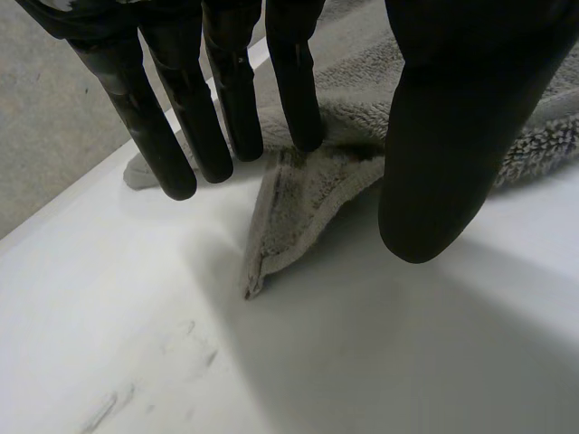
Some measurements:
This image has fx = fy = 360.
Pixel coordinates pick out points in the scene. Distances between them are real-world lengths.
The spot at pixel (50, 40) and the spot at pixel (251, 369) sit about 64 cm from each other.
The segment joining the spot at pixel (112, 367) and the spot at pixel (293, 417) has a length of 10 cm.
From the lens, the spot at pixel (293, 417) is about 10 cm away.
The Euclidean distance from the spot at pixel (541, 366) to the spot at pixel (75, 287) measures 28 cm.
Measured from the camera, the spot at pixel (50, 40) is 54 cm away.
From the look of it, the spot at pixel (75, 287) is 26 cm from the camera.
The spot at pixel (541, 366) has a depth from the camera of 9 cm.
